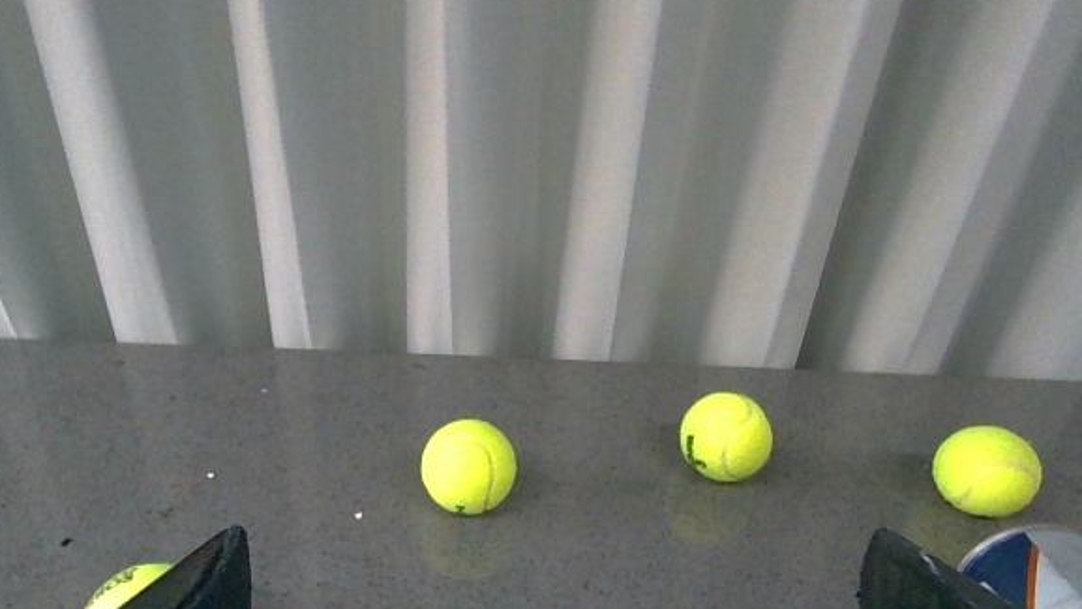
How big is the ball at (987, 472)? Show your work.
True size ≈ 6.6 cm
Endpoints: (987, 426), (987, 516)
Apparent size = 516 - 426 = 90 px
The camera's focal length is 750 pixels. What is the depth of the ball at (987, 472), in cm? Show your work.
Distance = focal length · true size / apparent size = 750 · 6.6 / 90 = 55.0 cm
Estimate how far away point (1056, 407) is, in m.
0.719
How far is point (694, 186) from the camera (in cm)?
67.5
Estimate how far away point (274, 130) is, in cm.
62.2
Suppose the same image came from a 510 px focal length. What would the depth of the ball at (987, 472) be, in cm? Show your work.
Distance = focal length · true size / apparent size = 510 · 6.6 / 90 = 37.4 cm
